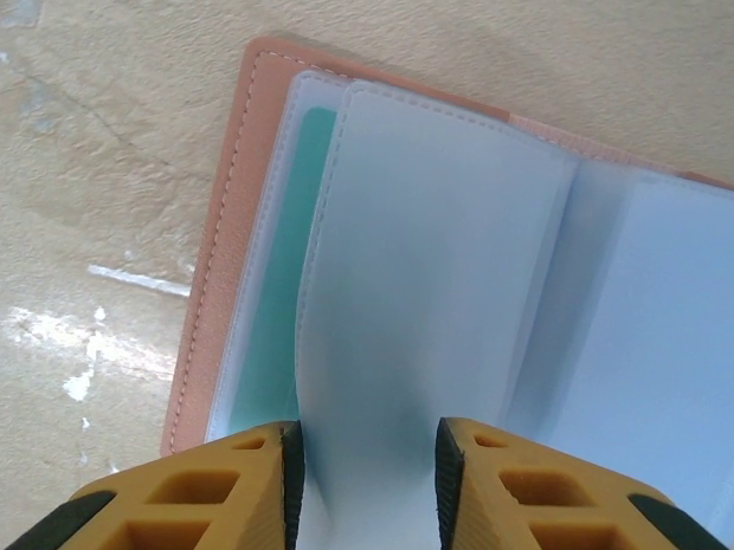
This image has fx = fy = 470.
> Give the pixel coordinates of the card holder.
217,264
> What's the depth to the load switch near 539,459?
I don't see any load switch in this image.
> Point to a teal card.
270,311
